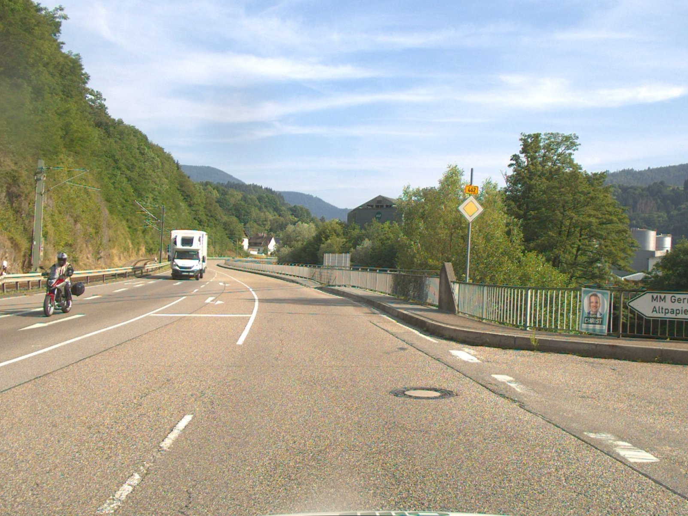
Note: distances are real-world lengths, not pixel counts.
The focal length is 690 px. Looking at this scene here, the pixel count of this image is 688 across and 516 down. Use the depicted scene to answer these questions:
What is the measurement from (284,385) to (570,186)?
7441 cm

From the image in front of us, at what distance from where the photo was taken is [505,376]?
986cm

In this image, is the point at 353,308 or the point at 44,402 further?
the point at 353,308

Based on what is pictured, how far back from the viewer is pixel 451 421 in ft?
22.8

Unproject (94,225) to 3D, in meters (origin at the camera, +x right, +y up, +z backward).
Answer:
(-27.03, 3.33, -75.90)

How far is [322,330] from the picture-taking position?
56.0 ft

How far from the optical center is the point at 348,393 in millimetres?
8511

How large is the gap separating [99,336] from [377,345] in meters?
6.00

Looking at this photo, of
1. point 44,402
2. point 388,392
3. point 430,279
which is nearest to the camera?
point 44,402

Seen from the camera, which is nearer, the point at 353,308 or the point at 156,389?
the point at 156,389

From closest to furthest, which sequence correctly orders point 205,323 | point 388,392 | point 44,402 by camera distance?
point 44,402
point 388,392
point 205,323

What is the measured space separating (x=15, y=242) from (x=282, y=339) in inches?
1507

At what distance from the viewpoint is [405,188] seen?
28024mm

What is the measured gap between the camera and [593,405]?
7961 mm

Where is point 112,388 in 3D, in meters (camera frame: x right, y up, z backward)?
(-2.93, -1.57, -8.83)

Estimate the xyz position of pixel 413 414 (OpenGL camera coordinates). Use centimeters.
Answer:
(73, -155, -722)

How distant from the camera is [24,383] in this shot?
9.03m

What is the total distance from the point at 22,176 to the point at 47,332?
126ft

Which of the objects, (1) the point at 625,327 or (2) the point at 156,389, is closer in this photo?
(2) the point at 156,389

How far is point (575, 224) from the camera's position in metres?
72.6

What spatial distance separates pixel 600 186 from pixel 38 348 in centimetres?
7225

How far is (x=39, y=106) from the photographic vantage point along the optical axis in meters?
64.0

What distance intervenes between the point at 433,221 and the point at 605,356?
14362 millimetres
